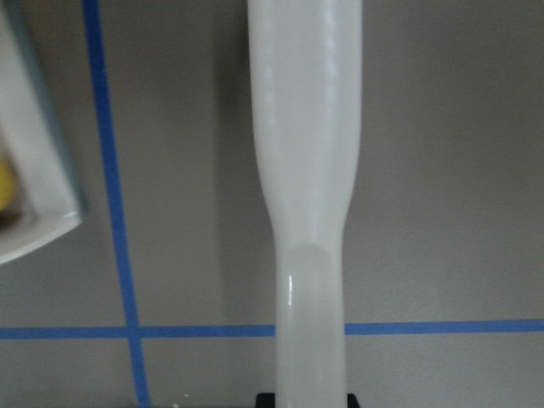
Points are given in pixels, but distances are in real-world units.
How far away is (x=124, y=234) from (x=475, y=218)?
245mm

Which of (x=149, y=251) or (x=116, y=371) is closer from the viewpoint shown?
(x=149, y=251)

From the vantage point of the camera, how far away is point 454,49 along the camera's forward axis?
23.8 centimetres

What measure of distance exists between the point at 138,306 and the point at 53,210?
0.09m

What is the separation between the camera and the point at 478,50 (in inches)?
9.38

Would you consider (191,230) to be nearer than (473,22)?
No

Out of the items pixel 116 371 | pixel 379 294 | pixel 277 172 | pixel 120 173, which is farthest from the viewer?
pixel 116 371

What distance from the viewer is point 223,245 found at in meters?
0.28

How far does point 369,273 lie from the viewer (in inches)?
11.18

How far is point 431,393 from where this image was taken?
0.31 m

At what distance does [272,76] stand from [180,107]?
13.7 centimetres

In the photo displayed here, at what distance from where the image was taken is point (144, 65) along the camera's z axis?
24.5 centimetres

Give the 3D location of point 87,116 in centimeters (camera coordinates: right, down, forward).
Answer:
(-12.0, -5.6, 25.4)

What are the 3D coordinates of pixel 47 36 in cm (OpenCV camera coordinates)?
(-13.8, -10.2, 24.0)

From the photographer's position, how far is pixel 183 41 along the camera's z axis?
0.24 metres

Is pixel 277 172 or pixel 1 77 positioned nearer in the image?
pixel 277 172

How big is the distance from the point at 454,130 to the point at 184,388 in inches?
10.99

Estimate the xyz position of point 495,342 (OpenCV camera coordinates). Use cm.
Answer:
(16.9, 10.6, 29.9)

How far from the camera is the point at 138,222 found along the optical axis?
27.6 cm

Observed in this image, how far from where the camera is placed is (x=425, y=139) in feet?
0.84

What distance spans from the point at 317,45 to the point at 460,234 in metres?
0.20

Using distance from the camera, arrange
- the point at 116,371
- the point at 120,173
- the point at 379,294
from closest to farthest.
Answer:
the point at 120,173 < the point at 379,294 < the point at 116,371

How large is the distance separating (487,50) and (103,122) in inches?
9.63
